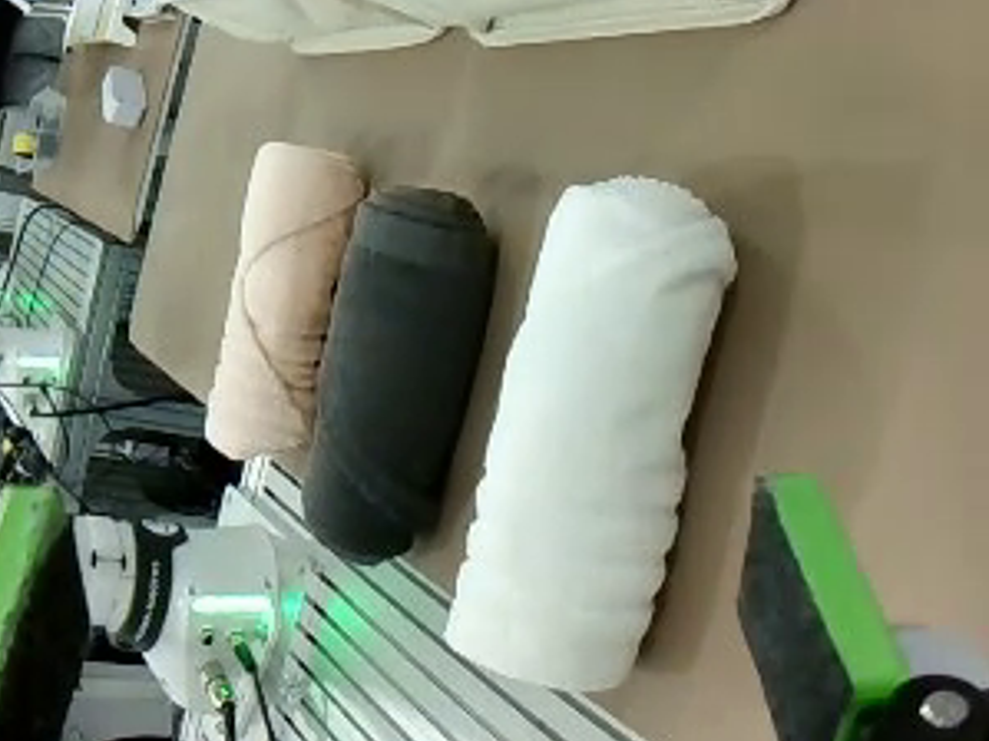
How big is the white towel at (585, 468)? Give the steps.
True size ≈ 21.4 cm
Endpoints: (536, 686), (651, 179)
Size in the image = √((651 - 536)² + (686 - 179)²) = 520 px
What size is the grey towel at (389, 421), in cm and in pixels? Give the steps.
True size ≈ 21.1 cm
Endpoints: (361, 564), (436, 191)
Size in the image = √((436 - 361)² + (564 - 191)²) = 380 px
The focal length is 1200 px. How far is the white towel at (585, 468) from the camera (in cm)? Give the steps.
Depth = focal length × true size / size in the image = 1200 × 21.4 / 520 = 49.4 cm
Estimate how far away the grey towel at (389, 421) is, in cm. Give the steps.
Depth = focal length × true size / size in the image = 1200 × 21.1 / 380 = 66.6 cm
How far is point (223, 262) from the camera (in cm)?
106.2
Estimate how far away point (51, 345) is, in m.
2.157
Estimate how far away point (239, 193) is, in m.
1.071
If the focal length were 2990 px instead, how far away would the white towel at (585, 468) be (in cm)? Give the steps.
Depth = focal length × true size / size in the image = 2990 × 21.4 / 520 = 123.0 cm
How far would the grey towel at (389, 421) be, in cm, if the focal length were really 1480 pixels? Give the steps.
Depth = focal length × true size / size in the image = 1480 × 21.1 / 380 = 82.2 cm
